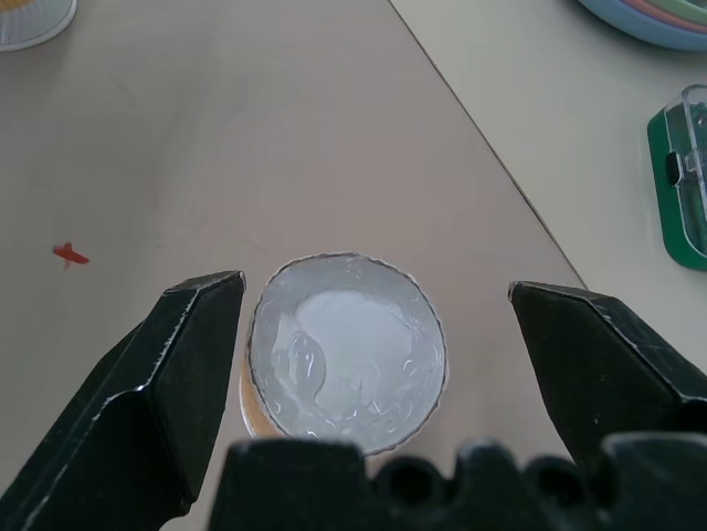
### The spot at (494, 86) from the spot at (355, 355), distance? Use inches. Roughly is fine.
9 inches

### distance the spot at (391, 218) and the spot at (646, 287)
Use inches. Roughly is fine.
6 inches

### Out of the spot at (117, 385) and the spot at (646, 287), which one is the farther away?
The spot at (646, 287)

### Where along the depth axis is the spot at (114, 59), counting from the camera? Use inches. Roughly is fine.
9 inches

